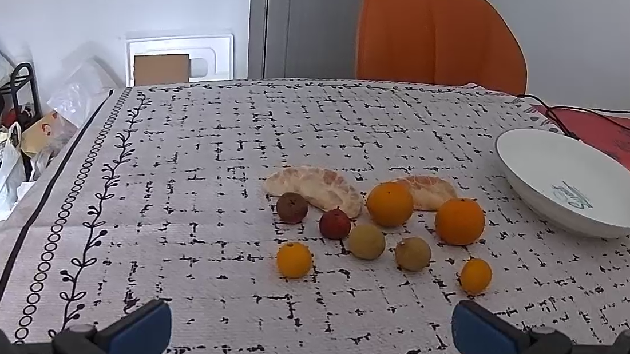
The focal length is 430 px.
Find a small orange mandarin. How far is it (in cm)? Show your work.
Position in the image: (294, 259)
Edges: (276, 261), (313, 261)
Apparent size = 313 − 276 = 37 px
True size ≈ 2.6 cm
Distance = focal length × true size / apparent size = 430 × 2.6 / 37 = 30.2 cm
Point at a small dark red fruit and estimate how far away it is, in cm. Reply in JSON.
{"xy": [335, 224], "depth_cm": 32.9}
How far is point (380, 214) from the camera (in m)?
0.345
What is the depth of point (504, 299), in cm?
29.1
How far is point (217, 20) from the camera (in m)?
1.647
